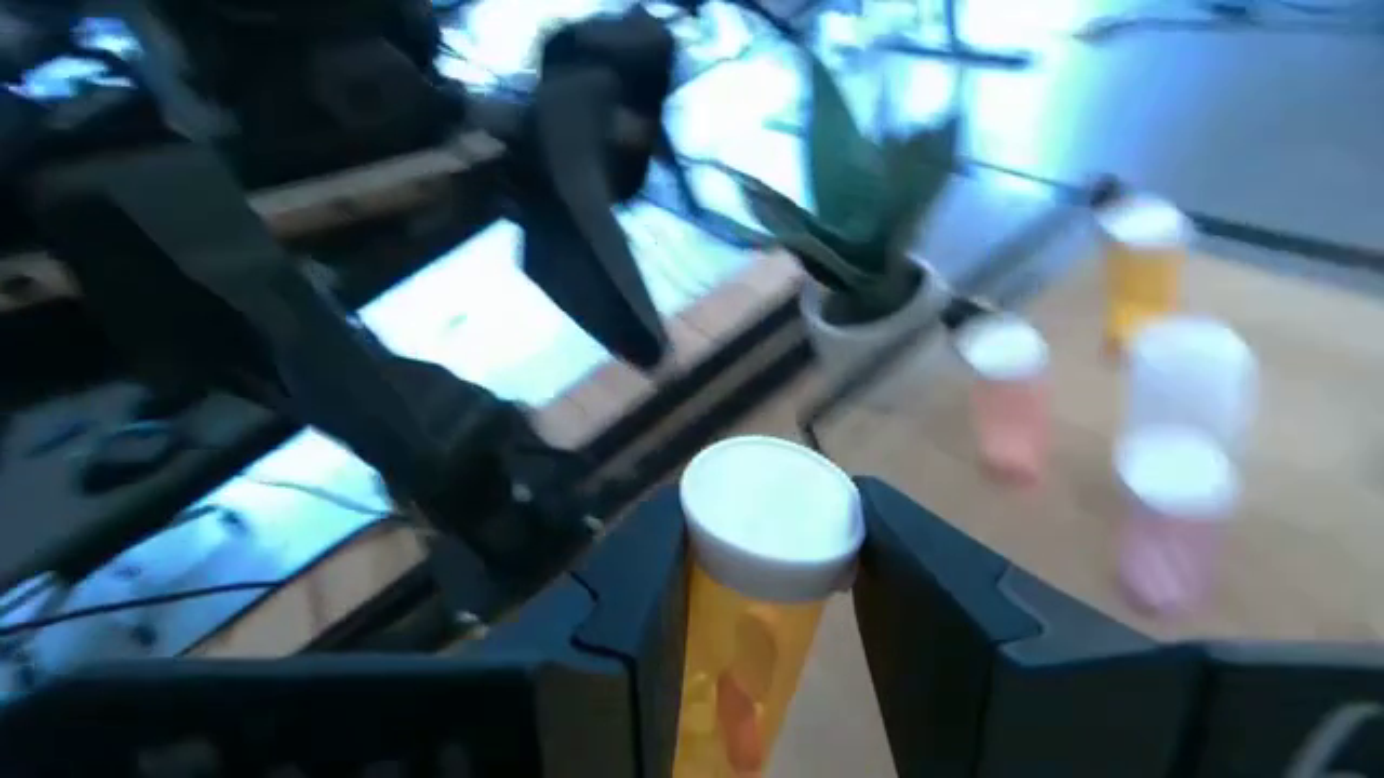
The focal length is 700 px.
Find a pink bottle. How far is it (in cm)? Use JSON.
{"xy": [1002, 346], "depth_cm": 24.1}
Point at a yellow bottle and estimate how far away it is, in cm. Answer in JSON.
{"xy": [770, 500], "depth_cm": 9.6}
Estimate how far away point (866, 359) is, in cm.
50.4
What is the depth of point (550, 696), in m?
0.039
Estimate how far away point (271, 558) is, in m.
0.631
